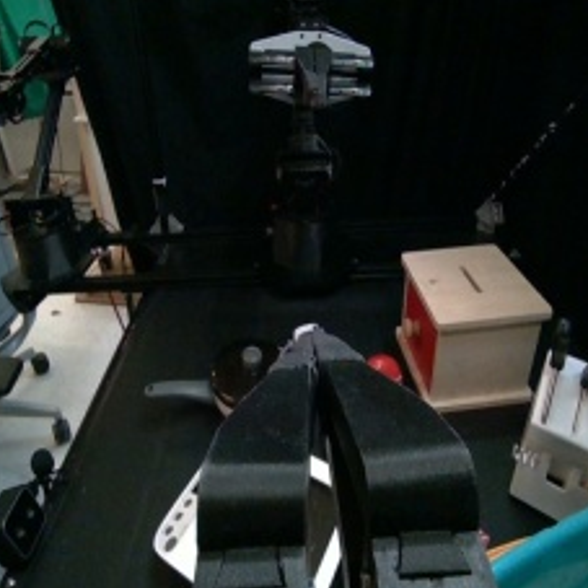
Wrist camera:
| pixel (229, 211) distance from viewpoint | 886 millimetres |
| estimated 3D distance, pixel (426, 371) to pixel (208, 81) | 571 millimetres |
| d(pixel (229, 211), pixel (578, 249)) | 658 millimetres |
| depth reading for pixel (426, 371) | 539 millimetres |
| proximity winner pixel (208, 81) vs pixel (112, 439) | Pixel (112, 439) |
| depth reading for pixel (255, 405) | 93 millimetres |
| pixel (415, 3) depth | 757 millimetres |
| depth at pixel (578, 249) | 675 millimetres |
